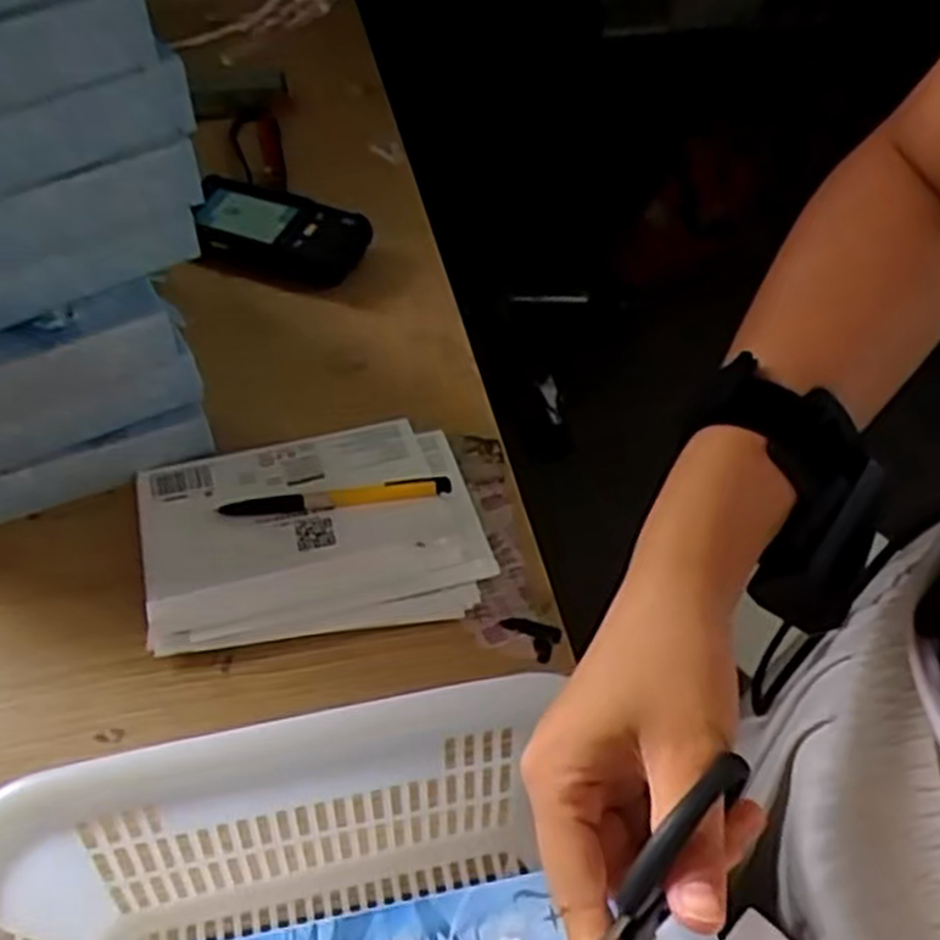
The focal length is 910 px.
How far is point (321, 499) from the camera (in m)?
0.56
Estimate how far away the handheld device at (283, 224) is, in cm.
73.5
